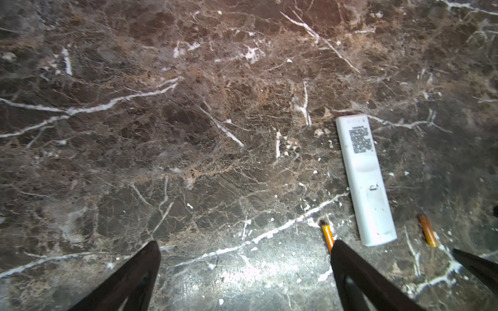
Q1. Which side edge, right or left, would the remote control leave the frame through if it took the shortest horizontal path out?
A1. right

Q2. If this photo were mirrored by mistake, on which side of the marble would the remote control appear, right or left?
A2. left

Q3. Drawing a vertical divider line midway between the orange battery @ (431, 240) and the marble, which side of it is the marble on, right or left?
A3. left

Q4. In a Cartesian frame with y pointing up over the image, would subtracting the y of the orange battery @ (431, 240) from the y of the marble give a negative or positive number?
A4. positive

